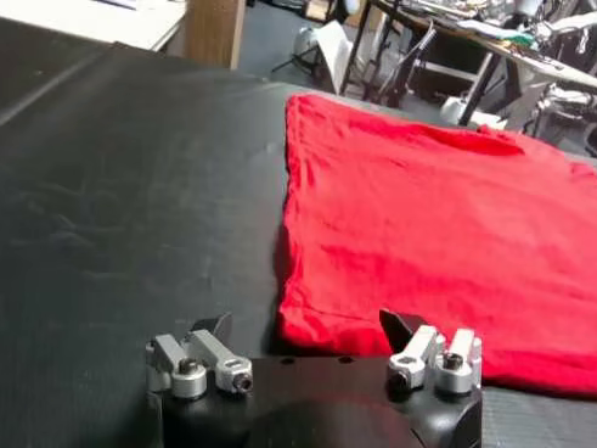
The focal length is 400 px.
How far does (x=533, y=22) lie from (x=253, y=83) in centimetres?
261.3

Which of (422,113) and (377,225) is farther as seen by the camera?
(422,113)

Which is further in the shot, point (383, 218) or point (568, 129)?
point (568, 129)

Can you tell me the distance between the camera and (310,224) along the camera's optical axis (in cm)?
33.0

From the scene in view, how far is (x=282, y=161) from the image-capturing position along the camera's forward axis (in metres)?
0.415

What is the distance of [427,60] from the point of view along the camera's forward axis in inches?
153.55

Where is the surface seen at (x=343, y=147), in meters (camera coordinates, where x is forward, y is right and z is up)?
(0.466, 0.052, 0.088)

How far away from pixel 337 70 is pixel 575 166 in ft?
9.342

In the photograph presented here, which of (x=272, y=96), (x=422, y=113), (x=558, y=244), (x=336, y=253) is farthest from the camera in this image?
(x=422, y=113)

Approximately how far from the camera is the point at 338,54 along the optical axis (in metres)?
3.235

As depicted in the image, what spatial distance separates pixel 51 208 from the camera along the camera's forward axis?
274 millimetres

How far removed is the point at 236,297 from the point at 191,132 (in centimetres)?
22.9

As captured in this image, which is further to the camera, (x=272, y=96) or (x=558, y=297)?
(x=272, y=96)

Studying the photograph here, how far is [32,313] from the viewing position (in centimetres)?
20.7

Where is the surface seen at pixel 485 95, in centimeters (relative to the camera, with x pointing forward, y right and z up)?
(311.4, 145.6, 99.7)

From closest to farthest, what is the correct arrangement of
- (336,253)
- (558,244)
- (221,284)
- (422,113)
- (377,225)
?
(221,284)
(336,253)
(377,225)
(558,244)
(422,113)

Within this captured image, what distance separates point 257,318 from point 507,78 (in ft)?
10.779

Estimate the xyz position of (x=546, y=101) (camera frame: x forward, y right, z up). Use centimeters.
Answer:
(200.6, 124.4, 61.2)

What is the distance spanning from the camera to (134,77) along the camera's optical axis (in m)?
0.491

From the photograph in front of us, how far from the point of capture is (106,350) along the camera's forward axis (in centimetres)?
20.2

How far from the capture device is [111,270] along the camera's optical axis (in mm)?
244

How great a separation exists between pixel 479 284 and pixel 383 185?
0.479ft

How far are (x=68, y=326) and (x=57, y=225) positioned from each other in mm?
86
